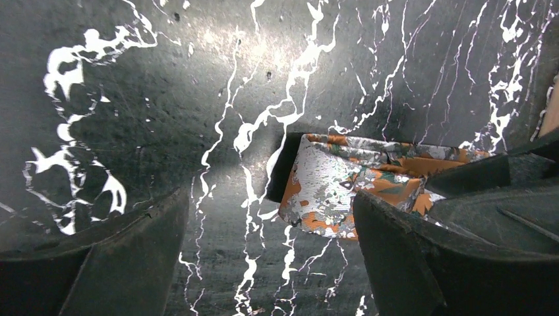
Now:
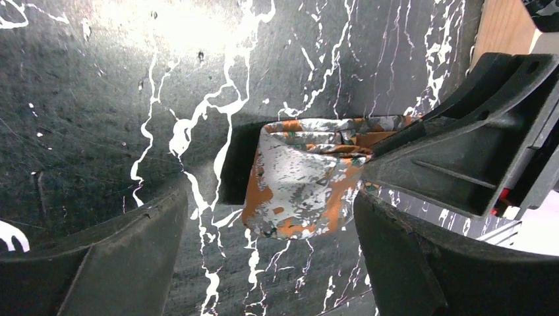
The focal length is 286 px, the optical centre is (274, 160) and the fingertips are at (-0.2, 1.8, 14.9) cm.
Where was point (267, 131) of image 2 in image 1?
[307, 138]
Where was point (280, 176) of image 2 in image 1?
[308, 173]
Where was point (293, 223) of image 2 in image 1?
[317, 218]
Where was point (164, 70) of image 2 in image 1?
[239, 83]
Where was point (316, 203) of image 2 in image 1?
[339, 204]
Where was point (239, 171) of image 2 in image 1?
[286, 173]
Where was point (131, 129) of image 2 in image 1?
[208, 125]
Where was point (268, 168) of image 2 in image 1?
[300, 165]
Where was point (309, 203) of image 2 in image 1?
[332, 202]
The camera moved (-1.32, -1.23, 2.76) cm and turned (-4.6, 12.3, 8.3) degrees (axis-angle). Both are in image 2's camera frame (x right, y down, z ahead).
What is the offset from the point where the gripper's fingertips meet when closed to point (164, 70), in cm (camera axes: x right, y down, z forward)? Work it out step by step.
In image 1: (239, 83)
Lens distortion: small
With the camera's turn undone = (239, 83) rotated by (4.6, -12.3, -8.3) degrees = (159, 64)
Shift in y = 64 − 70 = -6 px, too small to triangulate
Depth by eye ≈ 14.1 cm
Right of the camera = (x − centre x) × depth / focal length = (164 − 274) × 14.1 / 286 = -5.4 cm
Down from the camera = (y − centre y) × depth / focal length = (70 − 160) × 14.1 / 286 = -4.4 cm
From the fingertips = (right, down, depth) − fingertips = (-5.4, -4.4, 14.1) − (-0.2, 1.8, 14.9) = (-5.2, -6.2, -0.8) cm
Between the fingers? no
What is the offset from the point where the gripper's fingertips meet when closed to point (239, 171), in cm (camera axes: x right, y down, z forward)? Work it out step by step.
In image 1: (286, 173)
Lens distortion: small
With the camera's turn undone = (286, 173) rotated by (4.6, -12.3, -8.3) degrees = (224, 153)
Shift in y = 153 − 171 = -18 px
Pixels from centre = 153 − 160 = -7 px
Depth = (focal length × move down − pixels from centre × move ahead) / shift = (286 × (-1.23) − (-7) × 2.76) / (-18) = (-351.78 − (-19.32)) / (-18) = -332.46 / (-18) = 18.5 cm
Right of the camera = (x − centre x) × depth / focal length = (239 − 274) × 18.5 / 286 = -2.3 cm
Down from the camera = (y − centre y) × depth / focal length = (171 − 160) × 18.5 / 286 = 0.7 cm
From the fingertips = (right, down, depth) − fingertips = (-2.3, 0.7, 18.5) − (-0.2, 1.8, 14.9) = (-2.1, -1.1, 3.6) cm
Between the fingers? no
